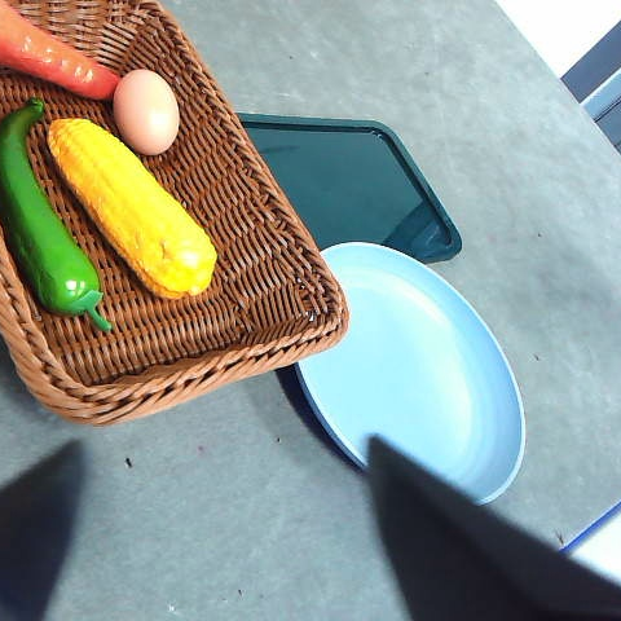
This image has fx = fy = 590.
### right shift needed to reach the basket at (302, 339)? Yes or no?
yes

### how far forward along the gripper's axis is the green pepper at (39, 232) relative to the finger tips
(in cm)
19.4

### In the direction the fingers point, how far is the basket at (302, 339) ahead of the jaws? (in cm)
19.0

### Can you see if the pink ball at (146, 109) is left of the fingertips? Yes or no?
yes

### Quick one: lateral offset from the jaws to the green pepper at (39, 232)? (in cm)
left 9.8

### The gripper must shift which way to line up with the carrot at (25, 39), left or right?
left

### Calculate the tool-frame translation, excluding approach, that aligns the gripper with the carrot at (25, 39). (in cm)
left 12.1, up 10.0

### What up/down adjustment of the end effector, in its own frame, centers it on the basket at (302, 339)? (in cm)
down 5.6

